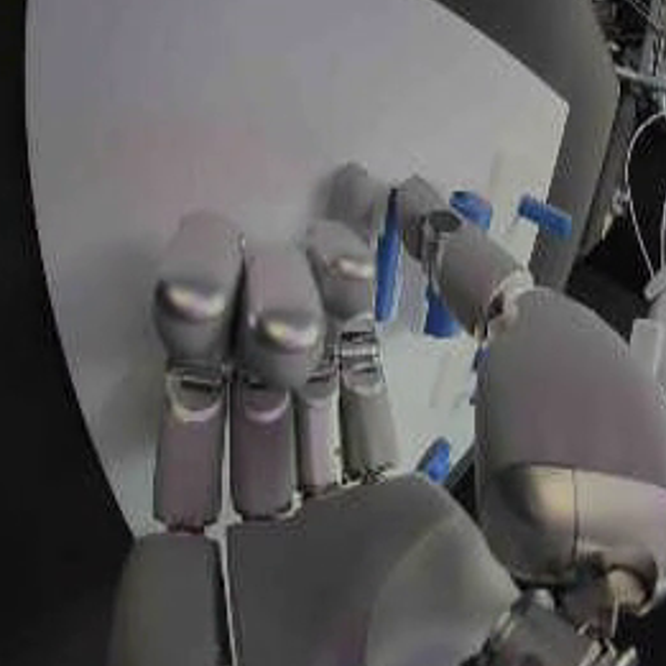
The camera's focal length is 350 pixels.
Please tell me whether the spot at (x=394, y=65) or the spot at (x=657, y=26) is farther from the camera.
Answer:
the spot at (x=657, y=26)
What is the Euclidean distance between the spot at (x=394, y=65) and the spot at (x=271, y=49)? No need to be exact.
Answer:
5 cm
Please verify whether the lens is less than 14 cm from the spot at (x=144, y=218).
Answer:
yes
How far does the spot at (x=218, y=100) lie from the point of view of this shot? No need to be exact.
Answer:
9 cm
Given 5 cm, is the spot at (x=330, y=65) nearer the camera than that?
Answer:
no
